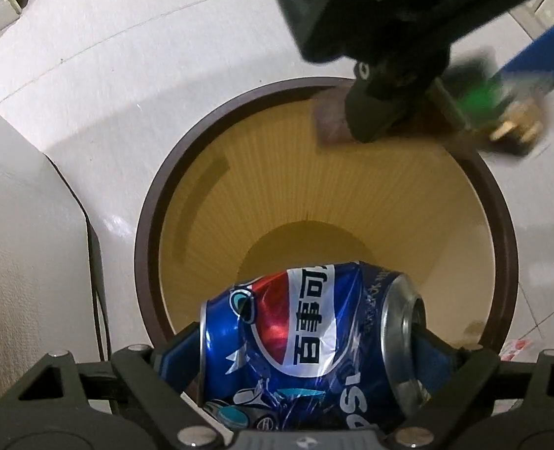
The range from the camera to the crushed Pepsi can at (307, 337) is 4.6 in.
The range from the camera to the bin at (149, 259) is 8.8 in.
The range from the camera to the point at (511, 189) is 20.3 in.
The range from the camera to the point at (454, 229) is 11.1 in.
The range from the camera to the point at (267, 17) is 24.3 in.
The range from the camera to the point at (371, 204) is 15.5 in.
